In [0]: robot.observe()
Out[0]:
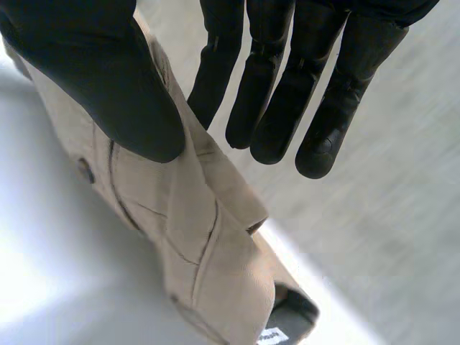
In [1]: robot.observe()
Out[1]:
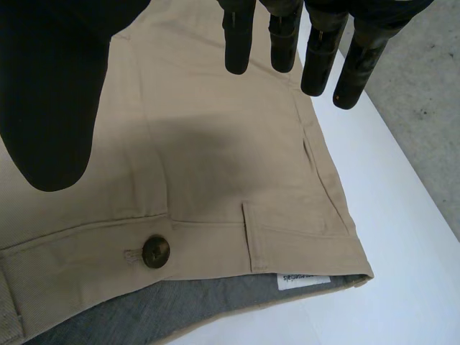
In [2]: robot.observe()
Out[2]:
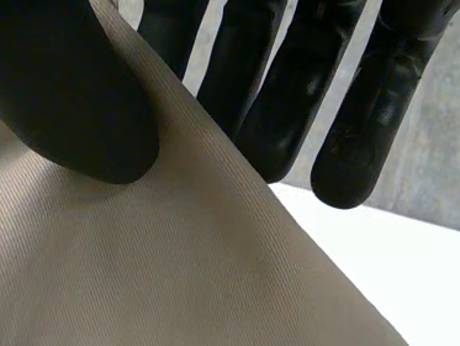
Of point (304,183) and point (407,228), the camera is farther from point (304,183).
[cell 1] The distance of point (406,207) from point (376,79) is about 13 inches.
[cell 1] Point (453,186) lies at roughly 23 inches from the camera.
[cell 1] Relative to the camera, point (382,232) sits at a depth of 16 inches.
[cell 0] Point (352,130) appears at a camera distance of 24 inches.
